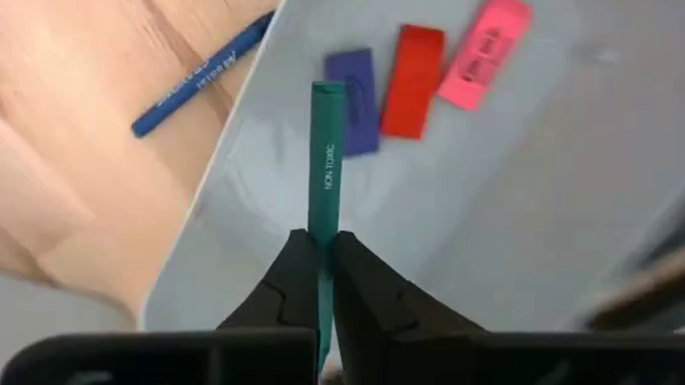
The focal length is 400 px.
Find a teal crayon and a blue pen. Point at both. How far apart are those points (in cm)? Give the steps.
Teal crayon: at (325, 165), depth: about 9.3 cm
Blue pen: at (202, 74), depth: about 17.9 cm
Gap across the image: about 6.5 cm
Depth gap = 17.9 - 9.3 = 8.6 cm
Distance = sqrt(gap across the image^2 + depth gap^2) = sqrt(6.5^2 + 8.6^2) = 10.8 cm
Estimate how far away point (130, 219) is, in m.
0.209
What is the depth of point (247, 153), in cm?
19.7
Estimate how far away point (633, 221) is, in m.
0.212
